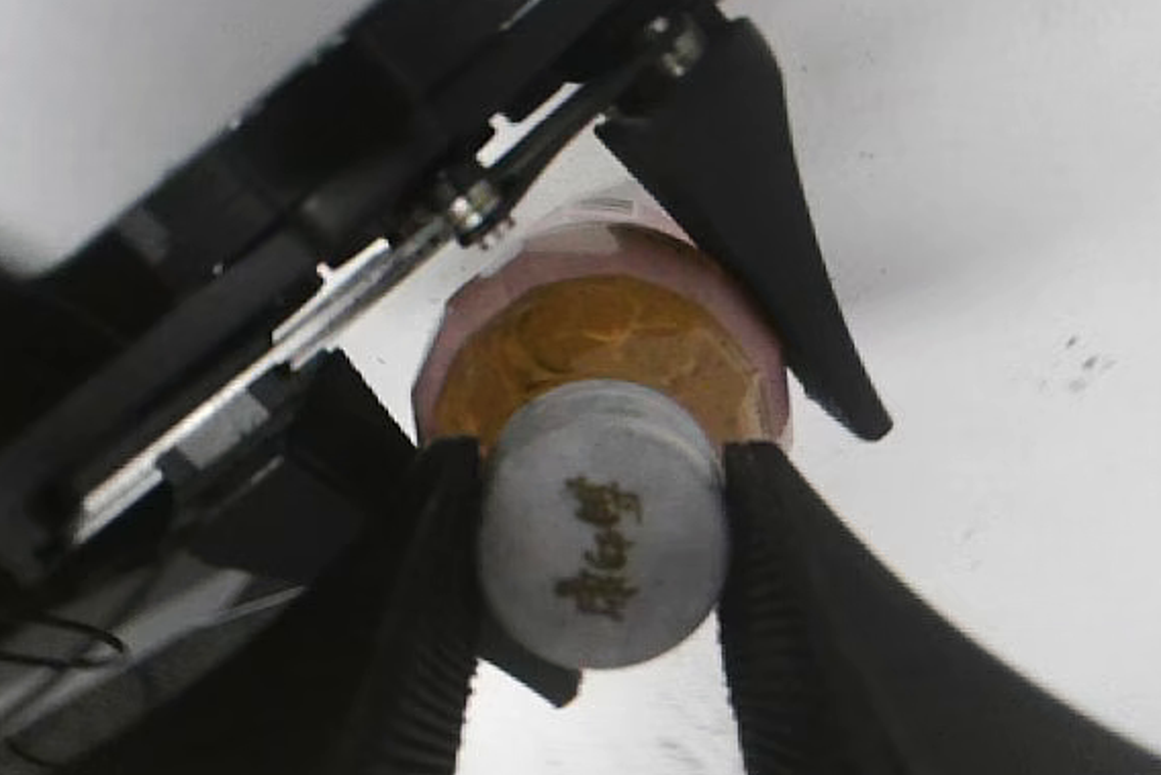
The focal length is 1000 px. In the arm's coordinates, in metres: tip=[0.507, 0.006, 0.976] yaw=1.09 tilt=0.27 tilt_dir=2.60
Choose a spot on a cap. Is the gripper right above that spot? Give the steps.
Cap: at (601, 551)
Where the gripper would land: (606, 520)
Gap right in the picture ≈ 0.000 m
Gap up in the picture ≈ 0.002 m
Picture right, in the arm's axes = (cos(yaw), sin(yaw)) = (cos(1.09), sin(1.09)) = (0.462, 0.887)
Picture up, in the arm's axes = (-sin(yaw), cos(yaw)) = (-0.887, 0.462)
Move = gap right × picture right + gap up × picture up = 0.000 × (0.462, 0.887) + 0.002 × (-0.887, 0.462) = (-0.002, 0.001) m
Target = tip + move = (0.507, 0.006) + (-0.002, 0.001) = (0.505, 0.007) m
Distance to move = √((-0.002)² + 0.001²) = 0.002 m
Lined up (within 0.02 m)? 0.002 < 0.02, so yes
